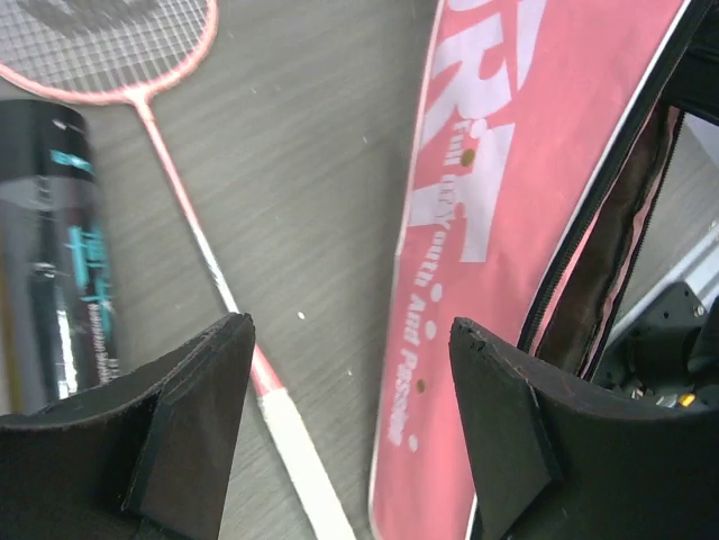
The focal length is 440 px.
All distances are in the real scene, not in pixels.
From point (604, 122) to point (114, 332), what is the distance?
1.015ft

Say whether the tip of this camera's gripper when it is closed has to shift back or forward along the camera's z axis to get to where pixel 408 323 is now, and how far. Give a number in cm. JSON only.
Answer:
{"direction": "forward", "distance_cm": 15.2}

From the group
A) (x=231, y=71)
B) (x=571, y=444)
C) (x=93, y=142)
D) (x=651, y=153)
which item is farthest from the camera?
(x=231, y=71)

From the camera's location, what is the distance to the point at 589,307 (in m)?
0.25

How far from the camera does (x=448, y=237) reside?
273 millimetres

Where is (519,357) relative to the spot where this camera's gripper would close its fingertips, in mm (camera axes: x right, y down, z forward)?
(41, 2, -45)

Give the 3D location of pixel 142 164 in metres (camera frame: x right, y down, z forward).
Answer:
(-0.176, -0.086, 0.352)

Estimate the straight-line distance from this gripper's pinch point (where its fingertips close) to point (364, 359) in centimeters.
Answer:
22.9

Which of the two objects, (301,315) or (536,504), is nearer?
(536,504)

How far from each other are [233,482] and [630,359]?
1.245ft

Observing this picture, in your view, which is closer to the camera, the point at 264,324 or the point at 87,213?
the point at 87,213

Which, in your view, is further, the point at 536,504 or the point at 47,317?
the point at 47,317

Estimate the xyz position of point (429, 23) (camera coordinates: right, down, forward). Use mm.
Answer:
(71, -258, 453)

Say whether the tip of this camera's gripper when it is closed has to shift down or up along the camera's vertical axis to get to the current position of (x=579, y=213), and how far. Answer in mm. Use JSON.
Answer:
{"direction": "up", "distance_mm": 45}

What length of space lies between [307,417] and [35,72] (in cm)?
34.3

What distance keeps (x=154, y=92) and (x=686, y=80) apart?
0.37 metres

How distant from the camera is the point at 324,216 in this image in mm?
385

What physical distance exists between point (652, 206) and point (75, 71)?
0.42 meters

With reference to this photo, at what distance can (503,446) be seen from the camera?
0.315ft

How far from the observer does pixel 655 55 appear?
0.19m

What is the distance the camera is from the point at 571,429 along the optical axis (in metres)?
0.07

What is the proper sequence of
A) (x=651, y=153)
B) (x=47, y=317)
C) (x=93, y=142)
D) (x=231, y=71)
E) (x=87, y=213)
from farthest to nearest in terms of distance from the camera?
(x=231, y=71)
(x=93, y=142)
(x=87, y=213)
(x=47, y=317)
(x=651, y=153)

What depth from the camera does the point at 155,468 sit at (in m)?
0.08

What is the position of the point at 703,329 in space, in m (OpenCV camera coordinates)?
(0.276, 0.045, 0.350)

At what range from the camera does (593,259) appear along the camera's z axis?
0.25m

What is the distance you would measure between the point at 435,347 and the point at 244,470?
0.591 ft

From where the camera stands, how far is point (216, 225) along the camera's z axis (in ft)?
1.18
